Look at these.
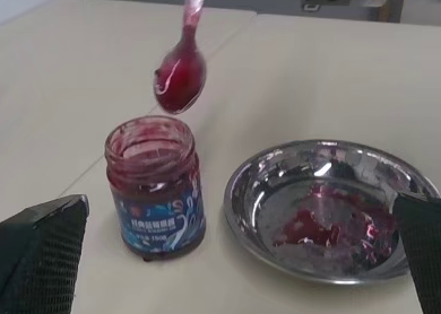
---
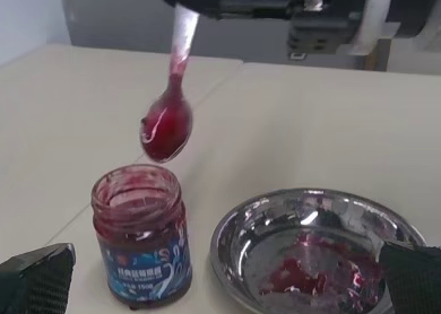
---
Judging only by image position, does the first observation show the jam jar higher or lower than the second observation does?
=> Higher
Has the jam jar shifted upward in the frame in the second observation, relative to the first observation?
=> No
